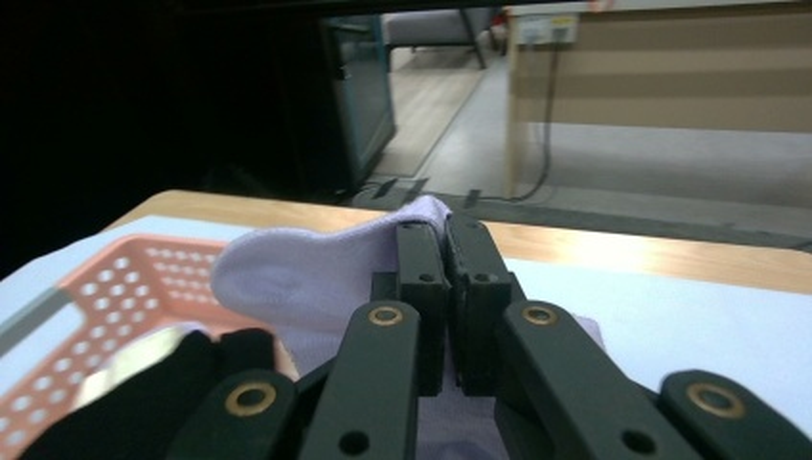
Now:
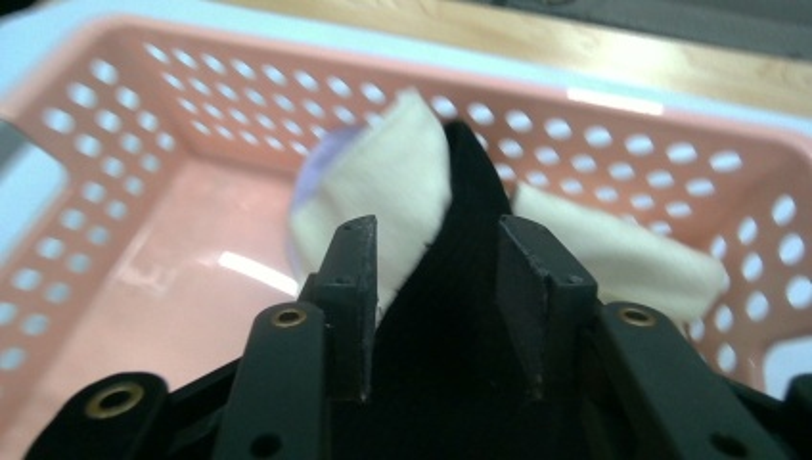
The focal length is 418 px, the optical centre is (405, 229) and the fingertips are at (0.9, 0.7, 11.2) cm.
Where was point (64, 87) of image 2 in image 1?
[97, 270]
